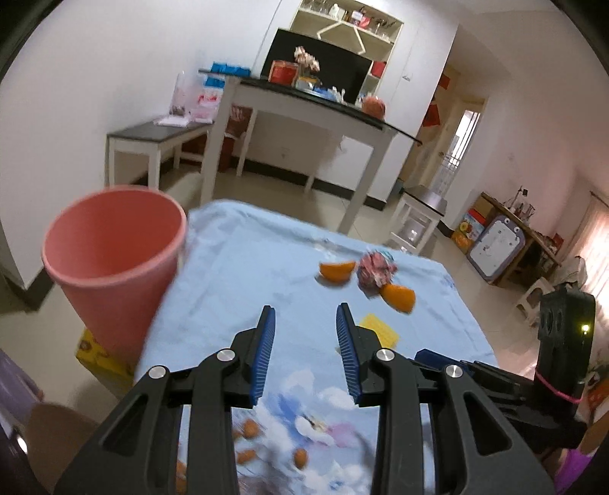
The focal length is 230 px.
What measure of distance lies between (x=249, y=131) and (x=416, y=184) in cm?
270.9

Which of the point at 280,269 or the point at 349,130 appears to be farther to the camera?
the point at 349,130

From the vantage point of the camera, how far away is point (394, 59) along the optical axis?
1.404 meters

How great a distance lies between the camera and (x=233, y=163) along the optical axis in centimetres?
183.5

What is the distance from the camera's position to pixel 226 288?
10.47 inches

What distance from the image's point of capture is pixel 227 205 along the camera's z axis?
1.252ft

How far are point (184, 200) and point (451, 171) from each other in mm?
3254

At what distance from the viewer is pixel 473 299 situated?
156.6 centimetres

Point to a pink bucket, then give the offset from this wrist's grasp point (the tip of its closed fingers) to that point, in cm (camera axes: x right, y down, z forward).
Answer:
(113, 248), offset (-34.2, -4.0, 18.4)

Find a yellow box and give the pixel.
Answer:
(100, 356)

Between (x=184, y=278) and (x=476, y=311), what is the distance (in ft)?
6.375

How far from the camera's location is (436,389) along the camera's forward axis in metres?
0.062

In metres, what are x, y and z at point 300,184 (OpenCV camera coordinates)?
(-0.048, -0.591, 2.039)

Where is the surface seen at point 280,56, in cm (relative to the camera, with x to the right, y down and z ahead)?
(-17.3, -134.0, 119.3)

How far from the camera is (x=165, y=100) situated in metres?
1.049

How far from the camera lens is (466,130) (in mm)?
2475

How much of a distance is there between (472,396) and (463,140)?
375.2 cm

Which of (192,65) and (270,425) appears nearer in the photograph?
(270,425)

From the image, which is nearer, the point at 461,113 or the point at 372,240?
the point at 372,240
